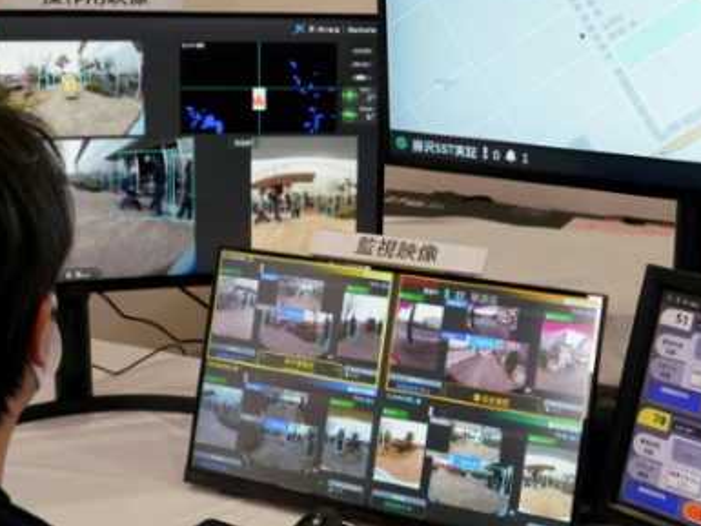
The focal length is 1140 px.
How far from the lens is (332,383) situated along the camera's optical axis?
1.31m

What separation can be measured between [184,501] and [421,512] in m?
0.29

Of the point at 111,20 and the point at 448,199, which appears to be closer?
the point at 111,20

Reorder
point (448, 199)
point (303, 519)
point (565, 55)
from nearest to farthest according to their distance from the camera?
1. point (303, 519)
2. point (565, 55)
3. point (448, 199)

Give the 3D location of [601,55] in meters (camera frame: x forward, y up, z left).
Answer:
(1.36, 0.25, -0.30)

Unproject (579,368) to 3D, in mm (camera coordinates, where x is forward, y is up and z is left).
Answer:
(1212, -112, -243)

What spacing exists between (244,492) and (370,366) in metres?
0.22

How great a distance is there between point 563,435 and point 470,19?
0.55 metres

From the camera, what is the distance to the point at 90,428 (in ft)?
5.12

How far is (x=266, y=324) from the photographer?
1.36 meters

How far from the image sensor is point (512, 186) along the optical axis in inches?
103

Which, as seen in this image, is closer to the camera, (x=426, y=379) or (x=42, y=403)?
(x=426, y=379)

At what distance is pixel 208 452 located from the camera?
4.52ft

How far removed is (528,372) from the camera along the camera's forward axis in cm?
123

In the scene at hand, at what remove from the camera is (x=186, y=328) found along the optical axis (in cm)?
237

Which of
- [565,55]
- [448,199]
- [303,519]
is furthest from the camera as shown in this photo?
[448,199]

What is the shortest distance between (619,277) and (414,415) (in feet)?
2.34

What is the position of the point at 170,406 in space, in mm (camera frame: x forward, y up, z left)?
(1615, -204, 255)

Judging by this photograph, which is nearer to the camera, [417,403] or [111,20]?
[417,403]

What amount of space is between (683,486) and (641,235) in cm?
107

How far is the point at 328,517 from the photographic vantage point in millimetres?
1156

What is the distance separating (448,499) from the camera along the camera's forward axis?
4.09 feet

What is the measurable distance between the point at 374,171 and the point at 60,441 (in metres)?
0.56
